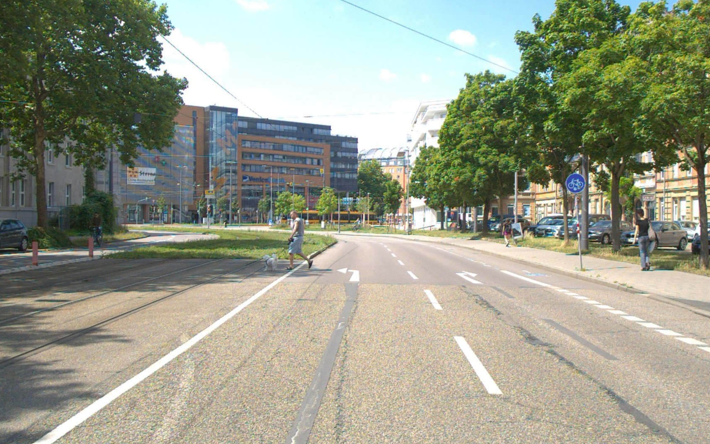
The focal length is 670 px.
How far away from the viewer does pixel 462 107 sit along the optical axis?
51.9 m

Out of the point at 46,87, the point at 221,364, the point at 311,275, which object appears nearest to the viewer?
the point at 221,364

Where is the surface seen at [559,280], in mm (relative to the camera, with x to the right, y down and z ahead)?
(5667, 1544, 18526)

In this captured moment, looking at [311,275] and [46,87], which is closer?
[311,275]

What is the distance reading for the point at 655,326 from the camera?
409 inches

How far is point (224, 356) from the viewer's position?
7751 mm

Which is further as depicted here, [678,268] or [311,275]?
[678,268]

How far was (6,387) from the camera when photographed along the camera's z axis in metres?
6.34

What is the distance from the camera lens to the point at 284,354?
308 inches

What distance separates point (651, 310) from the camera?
41.1ft

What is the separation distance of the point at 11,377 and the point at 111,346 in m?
1.70

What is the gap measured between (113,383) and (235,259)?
57.7ft

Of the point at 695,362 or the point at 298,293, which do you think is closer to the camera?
the point at 695,362

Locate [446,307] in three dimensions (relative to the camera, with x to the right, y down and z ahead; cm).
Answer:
(163, 146, 1195)

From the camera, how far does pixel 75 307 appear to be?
38.9 feet

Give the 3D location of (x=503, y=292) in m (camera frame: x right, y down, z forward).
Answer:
(3.22, 1.45, 14.55)

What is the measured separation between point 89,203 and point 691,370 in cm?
4964

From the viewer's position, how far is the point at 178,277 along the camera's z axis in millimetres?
17268

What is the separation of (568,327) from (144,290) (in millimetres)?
8797

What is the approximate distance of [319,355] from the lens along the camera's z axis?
25.4 feet

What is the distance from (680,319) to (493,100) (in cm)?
1761

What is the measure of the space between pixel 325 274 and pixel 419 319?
7936 mm

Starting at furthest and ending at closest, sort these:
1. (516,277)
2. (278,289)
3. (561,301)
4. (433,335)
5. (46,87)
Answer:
(46,87)
(516,277)
(278,289)
(561,301)
(433,335)
